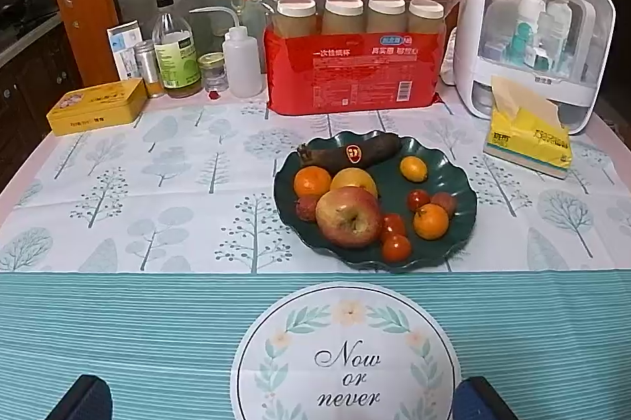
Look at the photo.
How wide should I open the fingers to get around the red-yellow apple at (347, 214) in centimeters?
7 cm
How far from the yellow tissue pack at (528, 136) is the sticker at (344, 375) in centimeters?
43 cm
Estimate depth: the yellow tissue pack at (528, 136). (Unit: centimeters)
48 cm
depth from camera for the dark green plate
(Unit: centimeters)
48 cm
